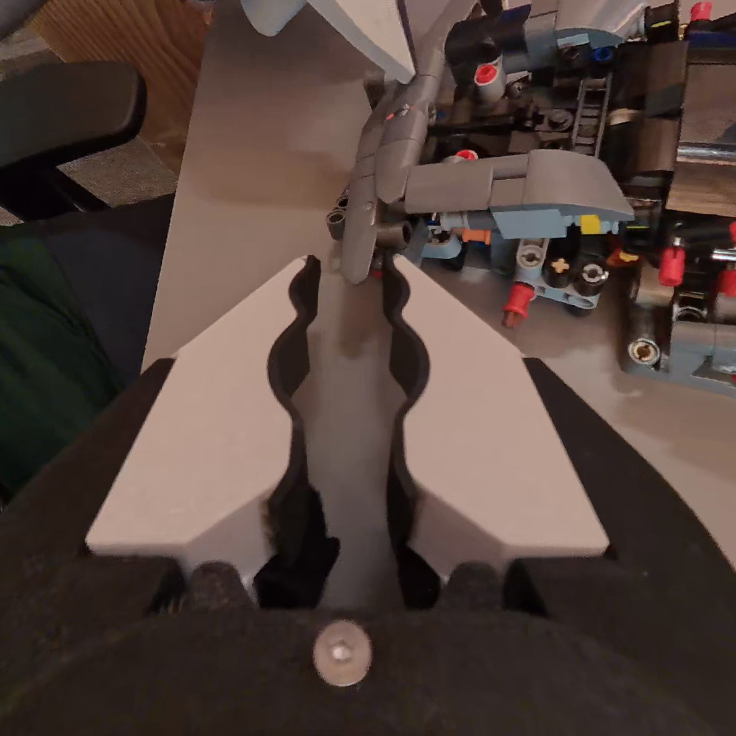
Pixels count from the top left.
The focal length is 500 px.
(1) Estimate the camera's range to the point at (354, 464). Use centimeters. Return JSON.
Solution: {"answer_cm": 16.3}
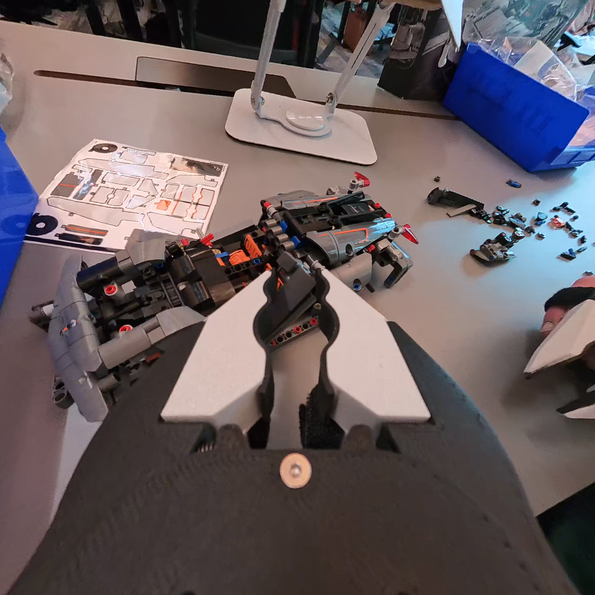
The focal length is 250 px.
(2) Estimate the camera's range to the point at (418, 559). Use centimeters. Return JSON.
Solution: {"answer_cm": 3.9}
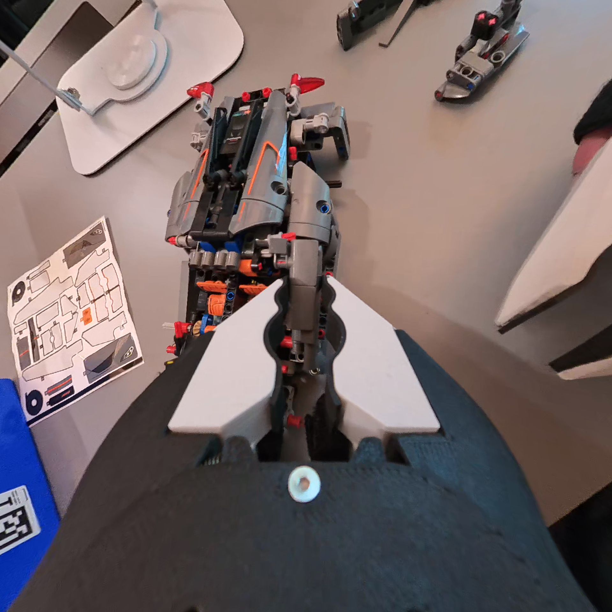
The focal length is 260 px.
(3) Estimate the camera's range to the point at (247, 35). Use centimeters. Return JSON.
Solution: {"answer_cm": 24.6}
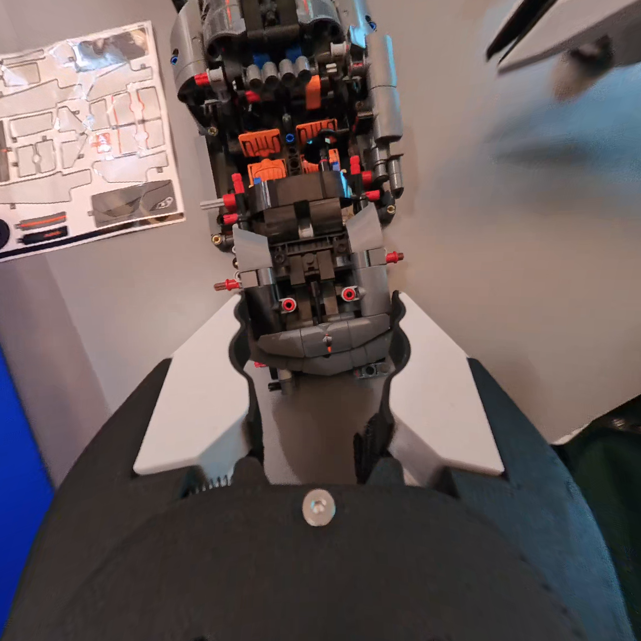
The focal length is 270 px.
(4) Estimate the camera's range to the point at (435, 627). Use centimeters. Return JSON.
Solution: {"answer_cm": 3.7}
